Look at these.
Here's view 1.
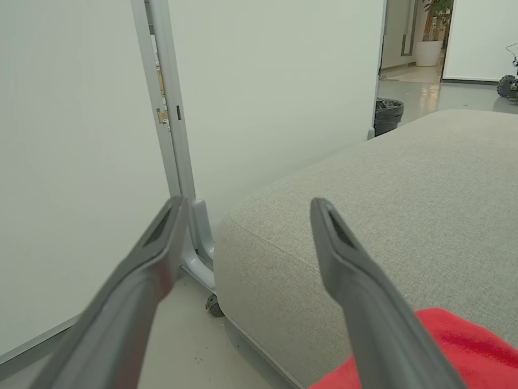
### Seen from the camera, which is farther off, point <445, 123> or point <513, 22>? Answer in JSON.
{"result": "point <513, 22>"}

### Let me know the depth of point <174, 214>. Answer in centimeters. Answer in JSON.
{"result_cm": 9.4}

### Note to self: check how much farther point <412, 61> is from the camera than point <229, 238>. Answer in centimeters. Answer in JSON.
{"result_cm": 388.8}

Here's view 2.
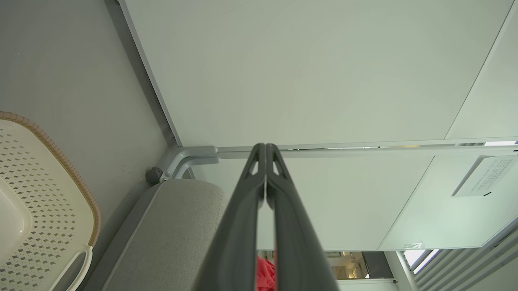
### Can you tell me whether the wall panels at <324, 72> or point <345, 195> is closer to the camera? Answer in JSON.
{"result": "wall panels at <324, 72>"}

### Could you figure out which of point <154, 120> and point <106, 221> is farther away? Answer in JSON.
{"result": "point <154, 120>"}

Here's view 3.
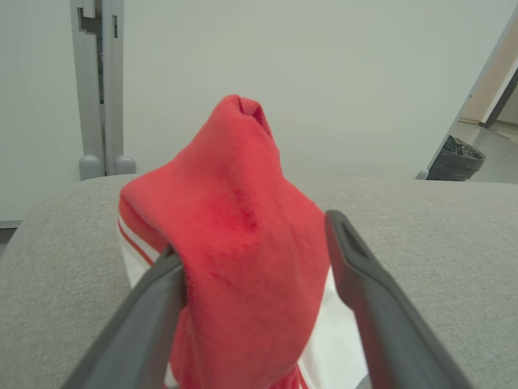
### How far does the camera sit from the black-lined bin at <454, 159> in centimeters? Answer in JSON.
{"result_cm": 104.5}

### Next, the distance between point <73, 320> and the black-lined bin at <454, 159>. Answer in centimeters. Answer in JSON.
{"result_cm": 120.3}

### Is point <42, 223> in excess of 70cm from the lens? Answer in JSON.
{"result": false}

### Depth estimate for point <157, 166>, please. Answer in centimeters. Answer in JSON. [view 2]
{"result_cm": 83.9}

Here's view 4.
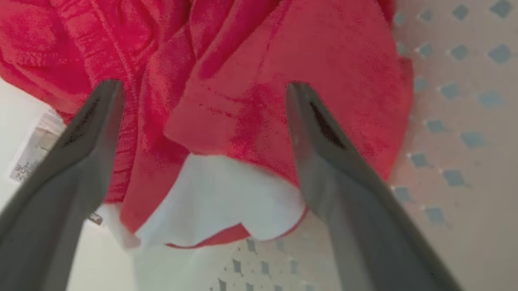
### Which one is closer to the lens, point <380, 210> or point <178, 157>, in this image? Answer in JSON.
{"result": "point <380, 210>"}

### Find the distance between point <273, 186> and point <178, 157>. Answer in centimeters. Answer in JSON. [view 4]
{"result_cm": 3.5}

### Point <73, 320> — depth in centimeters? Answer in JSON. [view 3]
{"result_cm": 19.9}

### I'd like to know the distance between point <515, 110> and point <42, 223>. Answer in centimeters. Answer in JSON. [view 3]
{"result_cm": 442.2}

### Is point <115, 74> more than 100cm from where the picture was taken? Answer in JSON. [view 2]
{"result": false}

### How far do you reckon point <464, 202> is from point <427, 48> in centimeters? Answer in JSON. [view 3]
{"result_cm": 45.9}

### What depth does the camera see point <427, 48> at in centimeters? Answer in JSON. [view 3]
{"result_cm": 73.0}

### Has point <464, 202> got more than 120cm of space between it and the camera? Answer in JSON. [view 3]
{"result": false}

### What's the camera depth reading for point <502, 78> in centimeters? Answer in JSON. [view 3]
{"result_cm": 300.9}

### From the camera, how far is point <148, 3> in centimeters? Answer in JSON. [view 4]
{"result_cm": 14.2}

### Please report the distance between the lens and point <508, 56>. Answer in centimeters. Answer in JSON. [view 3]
{"result_cm": 286.6}

